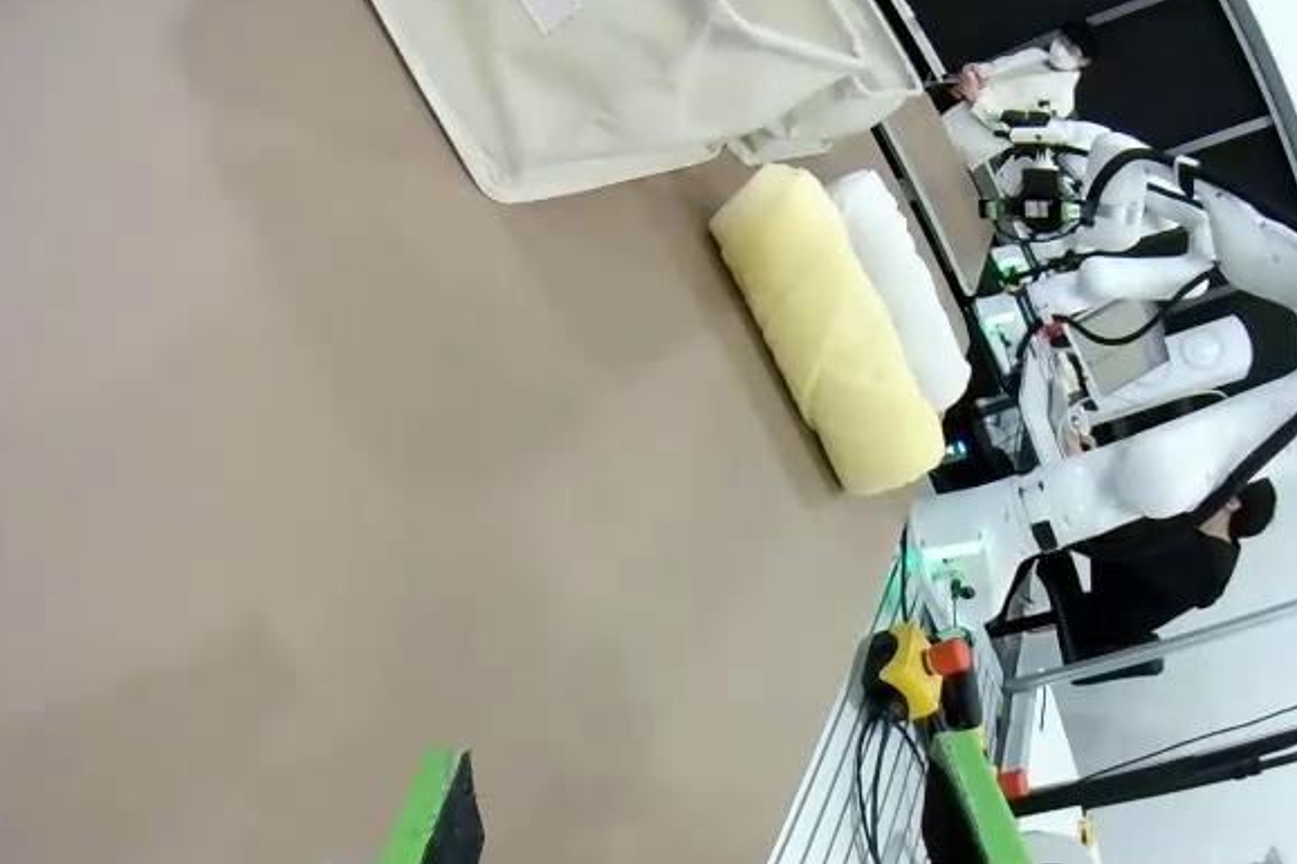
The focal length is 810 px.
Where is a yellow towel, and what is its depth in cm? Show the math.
Pixel: (831, 322)
Opposite edges: (752, 178), (905, 485)
Apparent size = √((905 − 752)² + (485 − 178)²) = 343 px
Physical size ≈ 21.9 cm
Depth = focal length × physical size ÷ apparent size = 810 × 21.9 ÷ 343 = 51.7 cm
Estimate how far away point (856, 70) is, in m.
0.436
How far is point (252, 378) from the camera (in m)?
0.224
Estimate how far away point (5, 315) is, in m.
0.158
